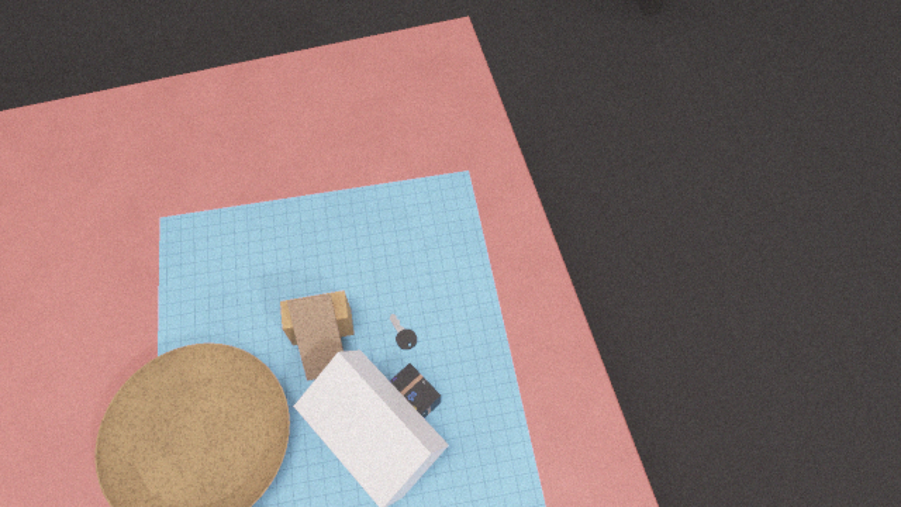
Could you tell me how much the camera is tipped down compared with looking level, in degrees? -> 63 degrees.
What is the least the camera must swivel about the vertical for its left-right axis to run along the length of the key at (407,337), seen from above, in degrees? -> 59 degrees.
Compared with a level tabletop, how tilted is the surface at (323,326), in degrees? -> 52 degrees.
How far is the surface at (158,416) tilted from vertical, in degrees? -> 90 degrees.
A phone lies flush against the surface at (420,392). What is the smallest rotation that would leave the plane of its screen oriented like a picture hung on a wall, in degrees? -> 90 degrees.
